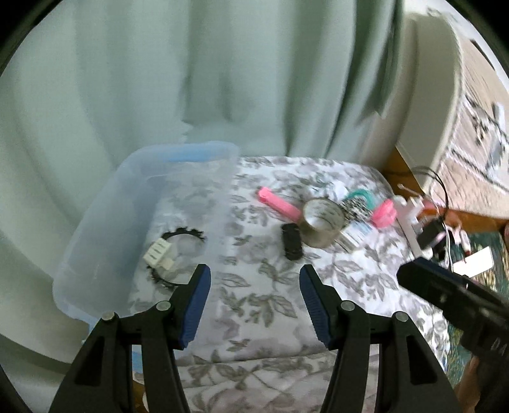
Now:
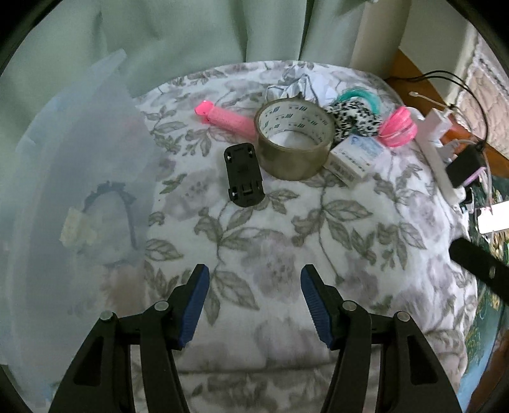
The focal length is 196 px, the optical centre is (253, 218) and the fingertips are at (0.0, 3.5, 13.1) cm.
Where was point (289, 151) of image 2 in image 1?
[317, 230]
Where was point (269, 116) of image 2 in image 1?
[308, 208]
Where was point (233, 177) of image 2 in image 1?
[286, 242]
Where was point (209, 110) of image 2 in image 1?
[267, 195]
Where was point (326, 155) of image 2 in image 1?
[337, 234]
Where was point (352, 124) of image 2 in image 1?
[354, 216]
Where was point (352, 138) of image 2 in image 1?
[353, 224]
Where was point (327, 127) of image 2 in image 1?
[339, 217]
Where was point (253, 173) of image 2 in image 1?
[296, 241]
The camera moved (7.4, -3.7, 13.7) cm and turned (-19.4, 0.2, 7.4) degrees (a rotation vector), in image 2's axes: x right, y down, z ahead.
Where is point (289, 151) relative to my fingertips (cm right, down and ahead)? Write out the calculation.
Match in image 1: (317, 230)
Lens distortion: too large to triangulate
Estimated depth ≈ 16.6 cm
Right of the camera ≈ 3.3 cm
Down from the camera ≈ -6.0 cm
From the fingertips = (right, down, depth) - fingertips = (3.3, -6.0, 16.6) - (0.0, 3.5, 13.1) = (3.3, -9.5, 3.5) cm
Between the fingers? no
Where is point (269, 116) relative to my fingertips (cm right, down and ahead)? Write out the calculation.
Match in image 1: (308, 208)
Lens distortion: large, but it mostly cancels out here
Without the rotation = (308, 208) rotated by (19.4, -0.2, -7.4) degrees = (306, 130)
Parallax in x = 306 - 269 = 37 px
Pixels from centre = 306 - 253 = 53 px
Depth = (focal length × move right - pixels from centre × move ahead) / parallax = (196 × 7.4 - 53 × 13.7) / 37 = (1450.4 - 726.1) / 37 = 724.3 / 37 = 19.6 cm
Right of the camera ≈ 1.8 cm
Down from the camera ≈ -11.3 cm
From the fingertips = (right, down, depth) - fingertips = (1.8, -11.3, 19.6) - (0.0, 3.5, 13.1) = (1.8, -14.8, 6.5) cm
Between the fingers? no
